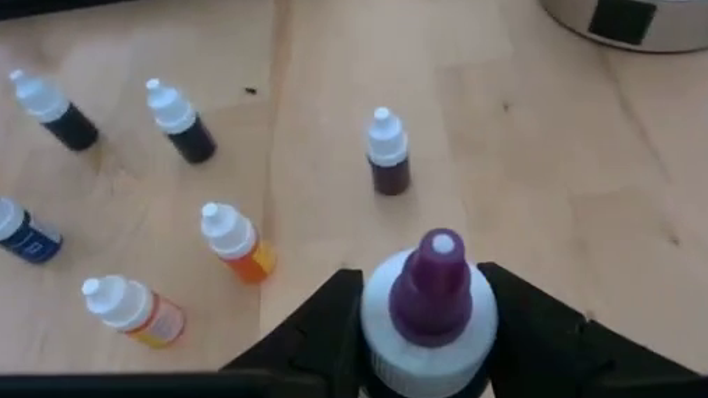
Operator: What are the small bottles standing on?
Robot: The small bottles are standing on a light wooden surface.
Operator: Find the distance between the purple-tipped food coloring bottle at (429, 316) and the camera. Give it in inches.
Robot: roughly 3.1 inches
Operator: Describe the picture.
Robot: A gripper is seen over a light wooden surface with several small white-capped bottles and part of a round metallic object in the top right corner.
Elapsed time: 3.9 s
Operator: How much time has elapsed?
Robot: The elapsed time is 3.9 seconds.
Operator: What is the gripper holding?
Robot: The gripper is holding a bottle with a white cap and a purple tip.
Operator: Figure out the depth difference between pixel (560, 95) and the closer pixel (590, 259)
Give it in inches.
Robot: roughly 1.8 inches
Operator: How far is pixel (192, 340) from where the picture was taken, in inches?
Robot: roughly 7.6 inches
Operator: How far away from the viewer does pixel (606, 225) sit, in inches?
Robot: roughly 7.5 inches
